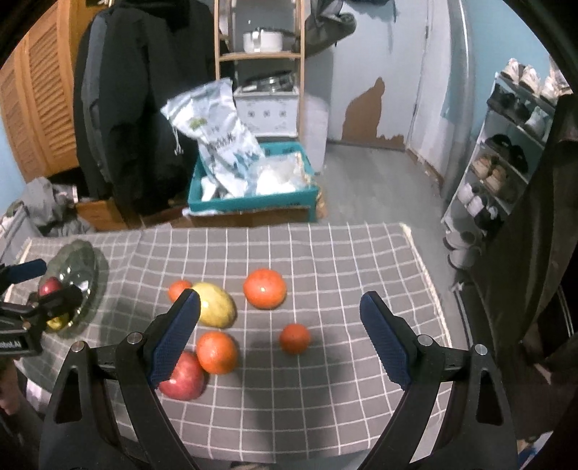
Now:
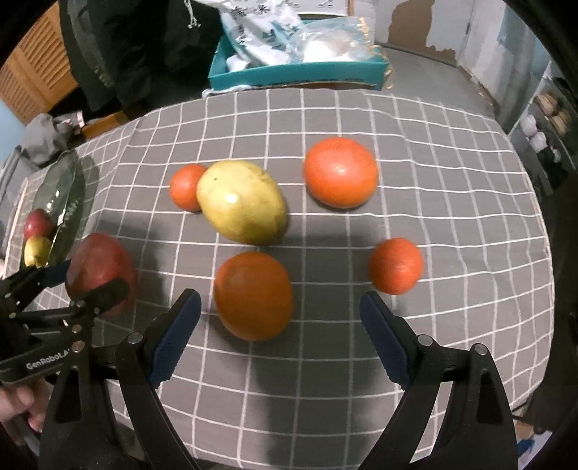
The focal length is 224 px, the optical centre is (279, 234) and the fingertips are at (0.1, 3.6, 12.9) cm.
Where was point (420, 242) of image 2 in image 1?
[316, 324]
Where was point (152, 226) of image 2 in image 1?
[155, 312]
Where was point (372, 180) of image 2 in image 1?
[280, 293]
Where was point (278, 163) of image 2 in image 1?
[232, 281]
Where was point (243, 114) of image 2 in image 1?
[211, 246]
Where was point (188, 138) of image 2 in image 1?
[176, 257]
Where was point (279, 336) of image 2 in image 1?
[230, 374]
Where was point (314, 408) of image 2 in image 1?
[252, 415]
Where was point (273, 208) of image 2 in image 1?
[226, 309]
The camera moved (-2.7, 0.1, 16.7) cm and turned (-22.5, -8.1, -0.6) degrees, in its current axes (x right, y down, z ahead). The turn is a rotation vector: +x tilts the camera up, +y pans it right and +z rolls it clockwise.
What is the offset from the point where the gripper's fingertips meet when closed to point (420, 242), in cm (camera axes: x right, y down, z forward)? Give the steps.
Match in image 1: (316, 324)
Lens distortion: too large to triangulate
Depth ≈ 18.2 cm
Right of the camera ≈ 13.4 cm
Down from the camera ≈ 0.8 cm
Offset = (right, down, depth) - fingertips = (13.4, 0.8, 18.2) - (0.1, 3.6, 12.9) = (13.3, -2.8, 5.3) cm
Between the fingers? no
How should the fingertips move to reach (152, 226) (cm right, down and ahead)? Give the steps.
Match in image 1: (155, 312)
Lens distortion: too large to triangulate
Depth ≈ 21.2 cm
Right of the camera ≈ -13.7 cm
Down from the camera ≈ -0.9 cm
Offset = (right, down, depth) - fingertips = (-13.7, -0.9, 21.2) - (0.1, 3.6, 12.9) = (-13.8, -4.5, 8.3) cm
Between the fingers? no
